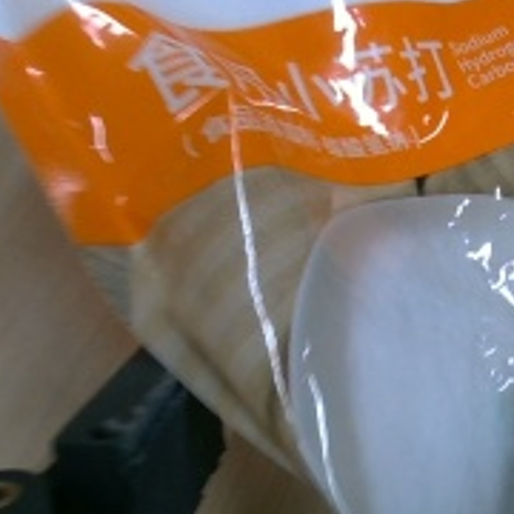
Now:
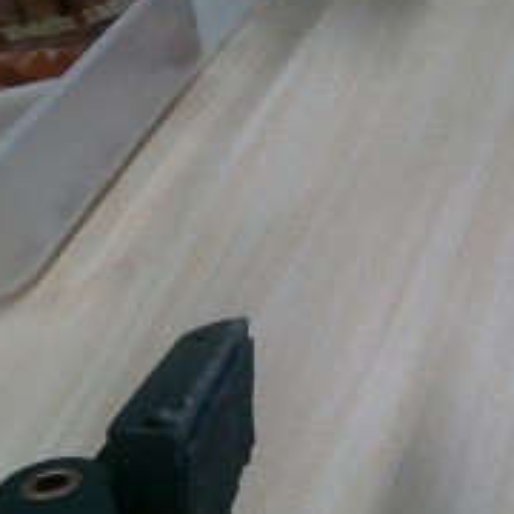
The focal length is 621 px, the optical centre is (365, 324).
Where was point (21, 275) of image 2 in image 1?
out of view
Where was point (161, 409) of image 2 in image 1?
on the gripper
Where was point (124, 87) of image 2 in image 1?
out of view
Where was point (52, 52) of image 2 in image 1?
out of view
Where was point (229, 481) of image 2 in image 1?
on the gripper
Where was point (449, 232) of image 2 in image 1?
hidden
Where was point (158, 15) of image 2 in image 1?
out of view
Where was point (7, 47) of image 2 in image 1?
out of view
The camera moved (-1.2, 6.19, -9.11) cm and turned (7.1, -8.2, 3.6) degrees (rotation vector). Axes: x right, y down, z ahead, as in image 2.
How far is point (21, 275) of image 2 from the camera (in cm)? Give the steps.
Match in image 1: out of view, so can't triangulate
Depth by eye ≈ 18.2 cm
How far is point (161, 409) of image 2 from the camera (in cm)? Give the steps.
Match in image 1: it moves with the camera, so can't triangulate
Depth by eye ≈ 7.1 cm
